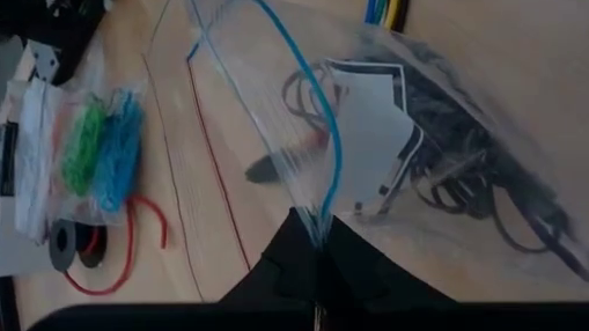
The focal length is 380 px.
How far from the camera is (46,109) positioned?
349 mm

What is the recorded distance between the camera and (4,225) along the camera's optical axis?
1.374 ft

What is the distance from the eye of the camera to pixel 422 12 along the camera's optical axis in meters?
0.223

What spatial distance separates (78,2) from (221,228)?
0.354m

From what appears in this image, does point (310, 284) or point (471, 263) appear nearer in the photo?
point (310, 284)

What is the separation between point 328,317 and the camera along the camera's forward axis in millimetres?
86

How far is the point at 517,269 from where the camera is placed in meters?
0.186

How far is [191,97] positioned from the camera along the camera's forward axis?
343mm

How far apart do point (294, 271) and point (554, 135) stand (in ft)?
0.563

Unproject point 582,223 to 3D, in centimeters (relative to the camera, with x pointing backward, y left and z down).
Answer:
(-17.3, -13.1, 2.7)

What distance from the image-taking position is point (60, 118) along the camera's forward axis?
0.354 metres

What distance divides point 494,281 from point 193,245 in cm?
23.2

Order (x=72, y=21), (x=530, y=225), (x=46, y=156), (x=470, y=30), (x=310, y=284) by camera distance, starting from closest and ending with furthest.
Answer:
(x=310, y=284) < (x=530, y=225) < (x=470, y=30) < (x=46, y=156) < (x=72, y=21)

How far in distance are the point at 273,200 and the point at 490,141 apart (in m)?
0.147

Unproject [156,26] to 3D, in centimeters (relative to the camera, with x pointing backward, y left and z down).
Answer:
(-38.7, 14.5, -14.7)

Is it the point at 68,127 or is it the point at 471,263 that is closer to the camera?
the point at 471,263

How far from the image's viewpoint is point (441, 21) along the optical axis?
217 mm

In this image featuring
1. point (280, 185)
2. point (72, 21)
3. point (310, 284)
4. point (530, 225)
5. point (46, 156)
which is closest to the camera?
point (310, 284)

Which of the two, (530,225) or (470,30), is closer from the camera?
(530,225)

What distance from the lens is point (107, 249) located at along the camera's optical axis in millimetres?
410

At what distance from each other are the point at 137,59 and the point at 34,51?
0.217 m

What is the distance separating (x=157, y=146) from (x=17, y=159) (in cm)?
16.5

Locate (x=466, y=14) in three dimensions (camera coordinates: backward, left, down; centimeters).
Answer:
(-20.9, -9.6, -8.4)
